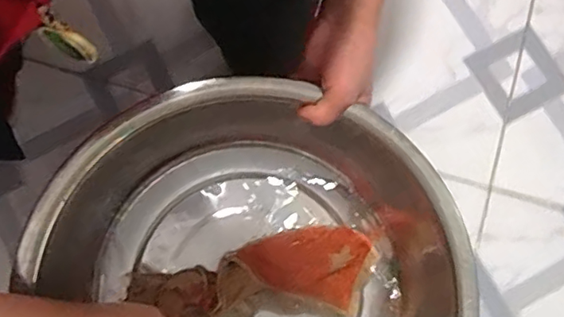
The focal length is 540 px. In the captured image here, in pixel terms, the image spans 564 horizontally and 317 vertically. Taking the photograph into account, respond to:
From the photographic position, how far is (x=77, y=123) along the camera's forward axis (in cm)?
67.6

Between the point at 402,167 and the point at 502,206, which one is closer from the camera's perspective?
the point at 402,167

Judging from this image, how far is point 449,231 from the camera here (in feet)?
1.594

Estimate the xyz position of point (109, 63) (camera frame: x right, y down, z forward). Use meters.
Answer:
(-0.211, -0.116, 0.676)

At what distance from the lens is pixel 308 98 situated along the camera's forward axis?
1.597ft

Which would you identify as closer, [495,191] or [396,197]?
[396,197]

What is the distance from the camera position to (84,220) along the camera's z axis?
1.698 ft

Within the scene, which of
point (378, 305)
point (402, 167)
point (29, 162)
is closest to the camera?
point (402, 167)

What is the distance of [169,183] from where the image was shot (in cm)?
54.6

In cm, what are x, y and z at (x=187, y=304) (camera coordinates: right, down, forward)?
(-9.5, 14.8, 54.8)

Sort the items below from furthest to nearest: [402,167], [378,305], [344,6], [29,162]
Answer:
1. [29,162]
2. [378,305]
3. [402,167]
4. [344,6]

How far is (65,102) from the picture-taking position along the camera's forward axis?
26.51 inches

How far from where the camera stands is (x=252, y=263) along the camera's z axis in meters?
0.559

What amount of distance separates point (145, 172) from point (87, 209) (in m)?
0.062

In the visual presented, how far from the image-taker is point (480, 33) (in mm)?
668

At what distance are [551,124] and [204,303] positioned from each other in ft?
1.482

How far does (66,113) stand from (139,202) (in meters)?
0.207

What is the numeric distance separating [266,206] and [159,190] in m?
0.118

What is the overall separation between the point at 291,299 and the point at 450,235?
180 millimetres

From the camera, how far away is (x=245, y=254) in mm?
560

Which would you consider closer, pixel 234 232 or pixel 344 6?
pixel 344 6

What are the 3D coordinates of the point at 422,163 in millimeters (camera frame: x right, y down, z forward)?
(127, 4, 486)

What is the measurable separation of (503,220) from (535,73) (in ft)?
0.610
